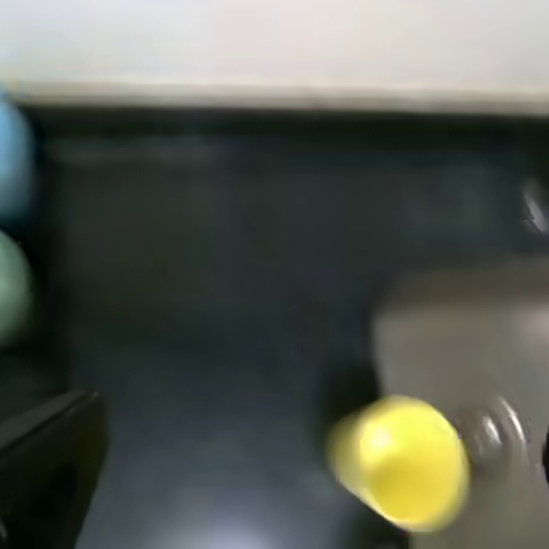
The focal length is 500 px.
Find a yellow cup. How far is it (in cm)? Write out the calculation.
Position in the image: (400, 458)
Endpoints: (366, 506), (443, 415)
Size in pixels = sqrt((443 - 366)^2 + (506 - 415)^2) = 119 px
Actual size: about 7.5 cm
Depth = focal length * actual size / size in pixels = 500 * 7.5 / 119 = 31.5 cm
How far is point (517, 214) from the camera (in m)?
0.506
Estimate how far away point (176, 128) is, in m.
0.391
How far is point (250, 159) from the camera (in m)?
0.421
